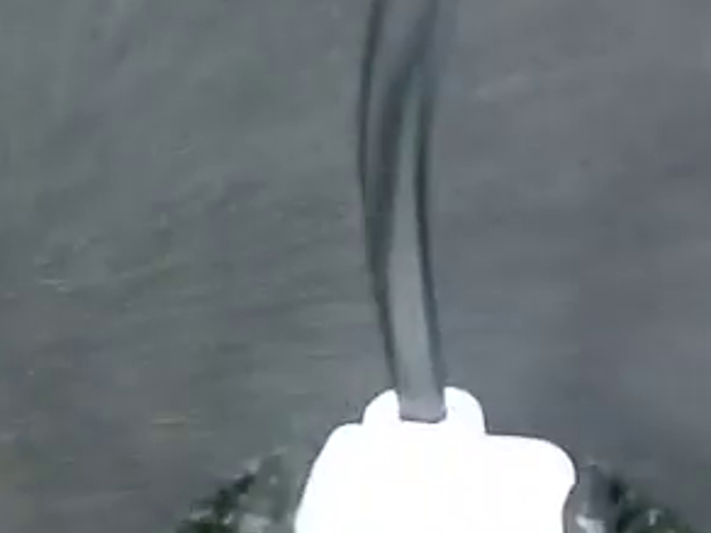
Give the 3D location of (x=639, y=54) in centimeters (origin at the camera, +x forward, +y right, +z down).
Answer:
(15.5, 4.0, -3.0)

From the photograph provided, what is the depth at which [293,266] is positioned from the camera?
168 millimetres

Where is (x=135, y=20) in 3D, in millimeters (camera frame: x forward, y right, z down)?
(158, -29, -33)

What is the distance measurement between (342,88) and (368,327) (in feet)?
0.118

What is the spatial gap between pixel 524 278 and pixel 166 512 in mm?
69

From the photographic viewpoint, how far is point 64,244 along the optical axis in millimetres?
168

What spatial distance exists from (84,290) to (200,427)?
0.090 ft

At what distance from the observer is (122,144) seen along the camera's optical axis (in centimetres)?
16.3

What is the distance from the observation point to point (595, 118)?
0.158 meters

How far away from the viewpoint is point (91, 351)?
17.3cm

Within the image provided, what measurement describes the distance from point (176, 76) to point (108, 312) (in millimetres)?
37

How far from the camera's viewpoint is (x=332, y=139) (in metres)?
0.161

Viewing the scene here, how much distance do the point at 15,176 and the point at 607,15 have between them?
86 mm

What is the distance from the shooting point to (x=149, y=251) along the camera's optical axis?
0.551 ft

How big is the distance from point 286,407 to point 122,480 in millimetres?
29

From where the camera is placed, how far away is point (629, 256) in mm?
165

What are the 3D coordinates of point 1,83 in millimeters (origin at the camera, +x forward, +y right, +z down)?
(161, -48, -25)

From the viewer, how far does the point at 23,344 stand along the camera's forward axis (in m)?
0.173
